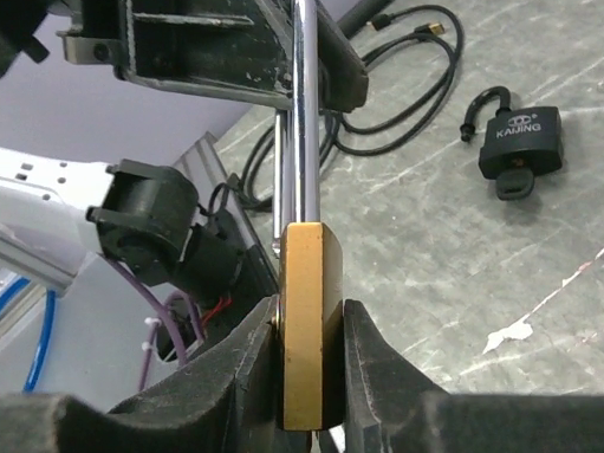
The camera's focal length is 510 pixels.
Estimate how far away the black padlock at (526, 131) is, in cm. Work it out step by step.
Physical size ≈ 6.5 cm
Endpoints: (477, 160), (558, 113)
Apparent size = sqrt((558 - 477)^2 + (160 - 113)^2) = 94 px
Depth = focal length * physical size / apparent size = 510 * 6.5 / 94 = 35.3 cm
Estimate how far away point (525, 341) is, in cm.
31.8
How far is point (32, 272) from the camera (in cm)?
70.3
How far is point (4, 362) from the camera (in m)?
0.739
